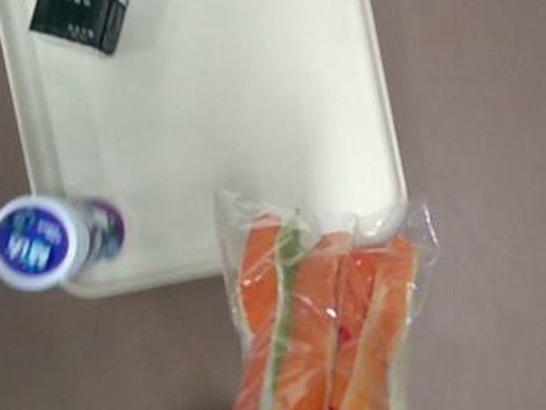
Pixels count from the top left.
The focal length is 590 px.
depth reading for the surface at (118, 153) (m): 0.453
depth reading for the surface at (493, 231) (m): 0.420
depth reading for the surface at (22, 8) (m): 0.459
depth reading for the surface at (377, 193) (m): 0.428
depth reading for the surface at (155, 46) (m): 0.447
